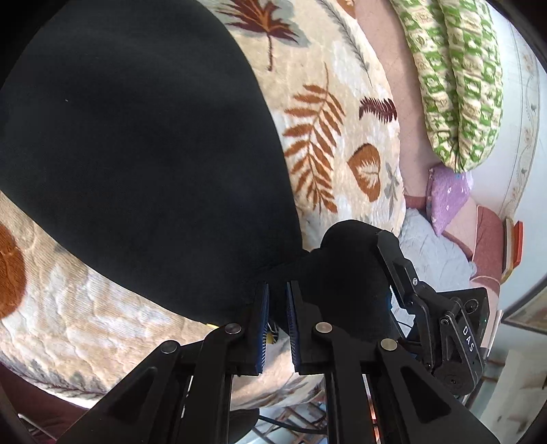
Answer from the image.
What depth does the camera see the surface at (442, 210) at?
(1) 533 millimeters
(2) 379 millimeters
(1) 533 millimeters

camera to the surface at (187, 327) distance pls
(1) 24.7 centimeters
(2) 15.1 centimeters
(2) 15.1 centimeters

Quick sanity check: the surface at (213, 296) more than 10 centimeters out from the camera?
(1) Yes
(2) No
(1) Yes

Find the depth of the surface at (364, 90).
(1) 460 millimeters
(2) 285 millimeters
(2) 285 millimeters

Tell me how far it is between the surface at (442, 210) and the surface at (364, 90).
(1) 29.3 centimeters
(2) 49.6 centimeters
(2) 49.6 centimeters

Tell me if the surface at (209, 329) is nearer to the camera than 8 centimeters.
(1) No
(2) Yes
(1) No

